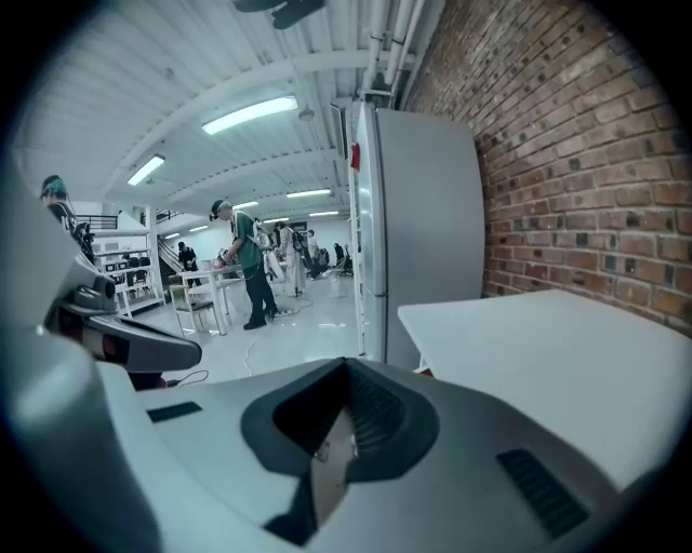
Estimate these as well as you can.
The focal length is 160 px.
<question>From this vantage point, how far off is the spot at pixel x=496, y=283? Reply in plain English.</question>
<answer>About 0.63 metres.</answer>
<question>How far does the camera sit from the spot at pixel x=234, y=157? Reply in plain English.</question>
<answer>Roughly 2.32 metres from the viewpoint.</answer>
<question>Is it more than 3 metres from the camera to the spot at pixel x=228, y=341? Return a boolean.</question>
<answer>False</answer>
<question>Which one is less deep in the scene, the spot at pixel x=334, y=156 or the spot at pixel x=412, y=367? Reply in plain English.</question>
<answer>the spot at pixel x=412, y=367</answer>
